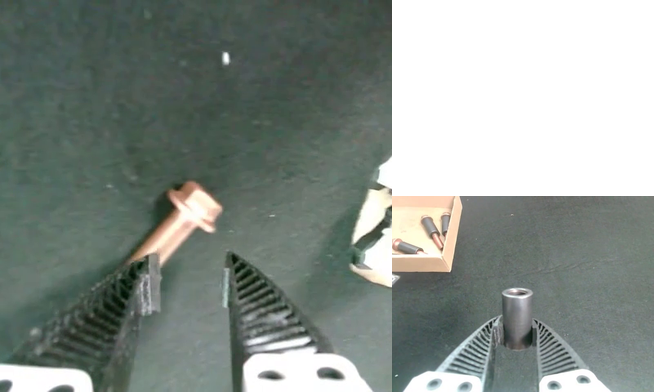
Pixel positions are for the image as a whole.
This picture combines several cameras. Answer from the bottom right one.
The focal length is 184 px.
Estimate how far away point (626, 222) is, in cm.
37.9
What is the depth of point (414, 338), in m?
0.255
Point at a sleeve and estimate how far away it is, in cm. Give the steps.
Location: (517, 316)
Endpoints: (503, 319), (531, 319)
Apparent size = 531 - 503 = 28 px
Real size ≈ 1.9 cm
Distance = focal length × real size / apparent size = 184 × 1.9 / 28 = 12.5 cm
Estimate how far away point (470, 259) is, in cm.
31.8
